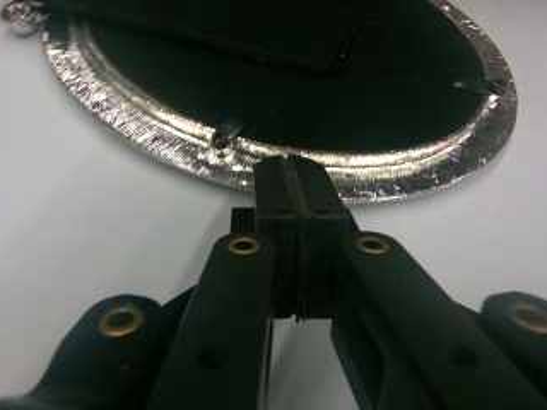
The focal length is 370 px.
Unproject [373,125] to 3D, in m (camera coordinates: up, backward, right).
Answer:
(0.031, -0.147, 0.039)

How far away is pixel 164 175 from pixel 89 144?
0.035m

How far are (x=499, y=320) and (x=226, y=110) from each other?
10.3 centimetres

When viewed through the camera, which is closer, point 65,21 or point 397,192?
point 397,192

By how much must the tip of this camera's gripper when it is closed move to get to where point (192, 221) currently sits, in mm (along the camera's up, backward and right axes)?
(-10, -11, -28)

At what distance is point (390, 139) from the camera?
13.9 centimetres

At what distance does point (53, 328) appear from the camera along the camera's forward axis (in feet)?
0.348

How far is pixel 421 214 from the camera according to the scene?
0.140 m

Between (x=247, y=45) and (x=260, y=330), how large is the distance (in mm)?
143

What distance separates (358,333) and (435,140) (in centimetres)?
10.4

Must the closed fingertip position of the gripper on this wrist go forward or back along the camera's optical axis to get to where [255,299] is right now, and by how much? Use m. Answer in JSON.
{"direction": "back", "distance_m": 0.047}

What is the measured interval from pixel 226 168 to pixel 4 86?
0.107m

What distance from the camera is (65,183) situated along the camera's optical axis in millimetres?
129

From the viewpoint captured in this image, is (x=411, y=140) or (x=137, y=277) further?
(x=411, y=140)

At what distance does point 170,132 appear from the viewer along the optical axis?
12.3 cm

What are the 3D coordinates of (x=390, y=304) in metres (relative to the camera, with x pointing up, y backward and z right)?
(-0.016, -0.059, 0.018)

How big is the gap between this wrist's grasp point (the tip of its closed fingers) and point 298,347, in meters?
0.047

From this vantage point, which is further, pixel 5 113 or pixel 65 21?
pixel 65 21

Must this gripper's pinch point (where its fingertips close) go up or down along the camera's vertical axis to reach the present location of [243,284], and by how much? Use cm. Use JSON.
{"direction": "down", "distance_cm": 1.8}

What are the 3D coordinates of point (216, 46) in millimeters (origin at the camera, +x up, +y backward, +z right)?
(71, -165, -26)

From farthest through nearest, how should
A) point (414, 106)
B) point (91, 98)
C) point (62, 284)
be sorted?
point (414, 106), point (91, 98), point (62, 284)

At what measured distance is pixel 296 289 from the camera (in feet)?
0.278

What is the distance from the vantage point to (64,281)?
0.113 m

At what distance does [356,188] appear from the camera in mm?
124

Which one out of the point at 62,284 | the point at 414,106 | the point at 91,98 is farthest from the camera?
the point at 414,106

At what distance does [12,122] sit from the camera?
0.458 ft

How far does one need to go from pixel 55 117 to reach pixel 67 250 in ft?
0.182
